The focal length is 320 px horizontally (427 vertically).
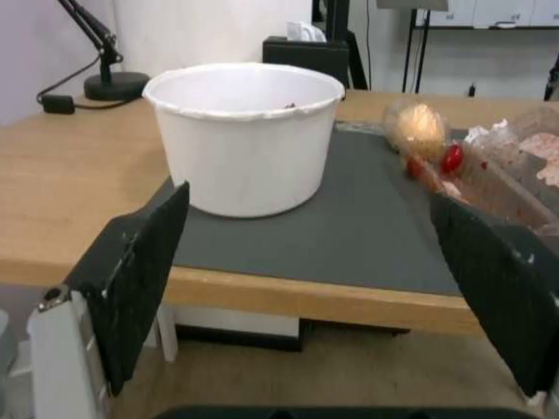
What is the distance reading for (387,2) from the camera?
189.2 centimetres

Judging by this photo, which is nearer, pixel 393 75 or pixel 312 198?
pixel 312 198

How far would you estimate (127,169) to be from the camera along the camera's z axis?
0.45 m

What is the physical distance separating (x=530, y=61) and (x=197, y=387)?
3.38 metres

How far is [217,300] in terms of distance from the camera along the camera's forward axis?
0.31 metres

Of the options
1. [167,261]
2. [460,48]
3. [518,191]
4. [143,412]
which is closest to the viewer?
[167,261]

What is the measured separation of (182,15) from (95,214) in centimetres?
63.1

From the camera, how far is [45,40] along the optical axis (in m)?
0.87

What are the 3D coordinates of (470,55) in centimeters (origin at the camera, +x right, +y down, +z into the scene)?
(173.6, -105.1, 278.1)

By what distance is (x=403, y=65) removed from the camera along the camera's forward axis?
2.87 m

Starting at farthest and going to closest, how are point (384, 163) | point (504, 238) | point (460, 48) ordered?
point (460, 48), point (384, 163), point (504, 238)

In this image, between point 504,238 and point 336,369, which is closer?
point 504,238

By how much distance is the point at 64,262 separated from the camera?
0.30m

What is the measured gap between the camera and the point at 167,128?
1.091 feet

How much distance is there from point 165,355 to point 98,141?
2.828ft

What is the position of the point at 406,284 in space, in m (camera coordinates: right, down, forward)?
(0.119, 0.053, 0.292)

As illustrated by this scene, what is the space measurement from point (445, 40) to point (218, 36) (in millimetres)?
2638

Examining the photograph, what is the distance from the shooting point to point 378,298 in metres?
0.28

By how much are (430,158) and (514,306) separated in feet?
1.34

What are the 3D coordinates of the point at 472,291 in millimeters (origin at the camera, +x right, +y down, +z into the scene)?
(65, 21, 103)

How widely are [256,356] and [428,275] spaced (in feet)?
3.39

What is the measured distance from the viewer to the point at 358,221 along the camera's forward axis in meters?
0.36

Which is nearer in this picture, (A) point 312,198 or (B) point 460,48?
(A) point 312,198
